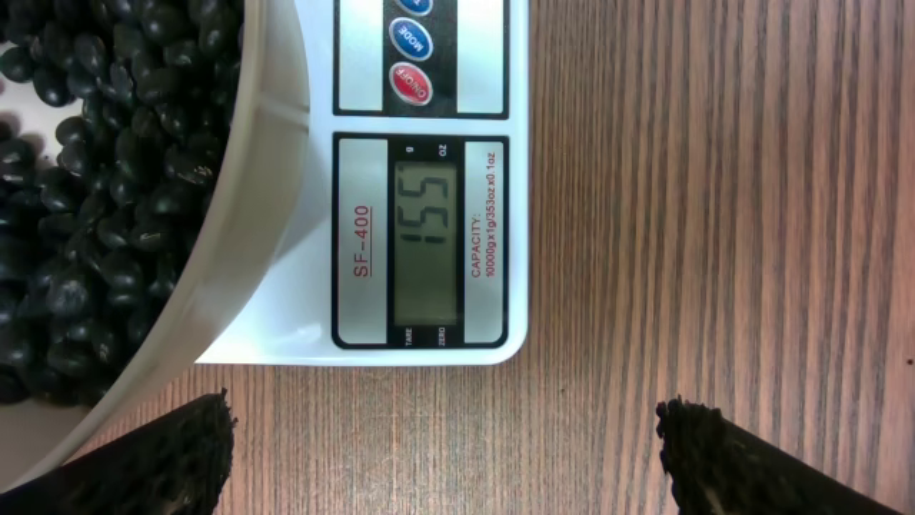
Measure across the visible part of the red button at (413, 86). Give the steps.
Actual size ≈ 1.6 cm
Opposite edges: (393, 65), (428, 101)
Size in pixels = √((428 − 393)² + (101 − 65)²) = 50 px
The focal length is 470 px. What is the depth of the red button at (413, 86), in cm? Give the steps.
Depth = focal length × actual size ÷ size in pixels = 470 × 1.6 ÷ 50 = 15.0 cm
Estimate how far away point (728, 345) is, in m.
0.16
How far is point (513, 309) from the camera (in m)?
0.15
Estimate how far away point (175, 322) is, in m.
0.08
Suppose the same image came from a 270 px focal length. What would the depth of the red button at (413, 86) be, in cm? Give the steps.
Depth = focal length × actual size ÷ size in pixels = 270 × 1.6 ÷ 50 = 8.6 cm
